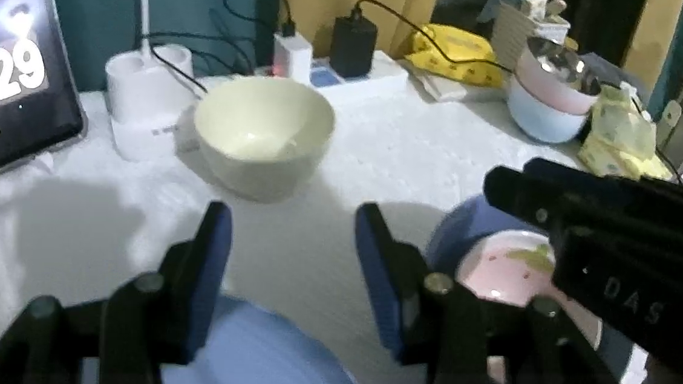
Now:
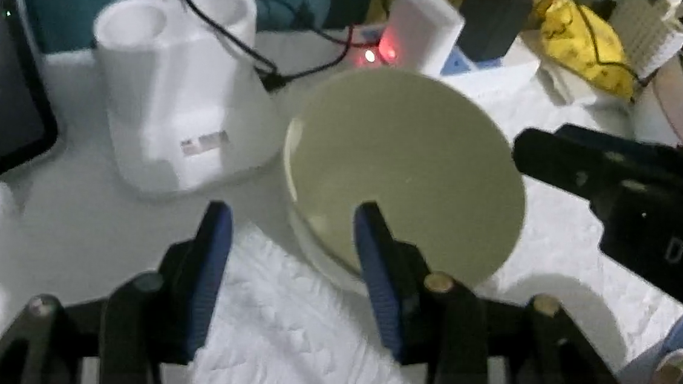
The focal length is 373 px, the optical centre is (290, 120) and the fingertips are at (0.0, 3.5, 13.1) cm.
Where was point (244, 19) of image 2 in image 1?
[184, 60]
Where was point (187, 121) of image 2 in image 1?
[155, 119]
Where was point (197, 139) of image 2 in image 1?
[161, 129]
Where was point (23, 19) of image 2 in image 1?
[66, 61]
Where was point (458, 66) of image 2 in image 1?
[331, 81]
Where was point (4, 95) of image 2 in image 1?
[54, 102]
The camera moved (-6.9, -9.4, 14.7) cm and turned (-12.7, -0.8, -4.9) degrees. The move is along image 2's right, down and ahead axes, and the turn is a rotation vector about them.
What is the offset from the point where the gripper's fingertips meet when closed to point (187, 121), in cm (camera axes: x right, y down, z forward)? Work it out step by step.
Same point in image 1: (155, 119)
Lens distortion: small
Without the rotation = (155, 119) rotated by (12.7, 0.8, 4.9) degrees = (161, 23)
Parallax in y = 23 − 121 = -98 px
Pixels from centre = 23 − 120 = -97 px
Depth = (focal length × move down − pixels from centre × move ahead) ÷ parallax = (373 × (-9.4) − (-97) × 14.7) ÷ (-98) = (-3506.2 − (-1425.9)) ÷ (-98) = -2080.3 ÷ (-98) = 21.2 cm
Right of the camera ≈ -6.0 cm
Down from the camera ≈ 0.0 cm
Offset = (right, down, depth) − fingertips = (-6.0, 0.0, 21.2) − (0.0, 3.5, 13.1) = (-6.0, -3.5, 8.1) cm
Is that point where the fingertips would close? no
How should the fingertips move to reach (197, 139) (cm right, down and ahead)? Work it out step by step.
Same point in image 1: (161, 129)
Lens distortion: small
Without the rotation = (161, 129) rotated by (12.7, 0.8, 4.9) degrees = (167, 34)
Parallax in y = 34 − 139 = -105 px
Pixels from centre = 34 − 120 = -86 px
Depth = (focal length × move down − pixels from centre × move ahead) ÷ parallax = (373 × (-9.4) − (-86) × 14.7) ÷ (-105) = (-3506.2 − (-1264.2)) ÷ (-105) = -2242 ÷ (-105) = 21.4 cm
Right of the camera = (x − centre x) × depth ÷ focal length = (197 − 290) × 21.4 ÷ 373 = -5.3 cm
Down from the camera = (y − centre y) × depth ÷ focal length = (139 − 120) × 21.4 ÷ 373 = 1.1 cm
Offset = (right, down, depth) − fingertips = (-5.3, 1.1, 21.4) − (0.0, 3.5, 13.1) = (-5.3, -2.4, 8.3) cm
Is that point where the fingertips would close? no
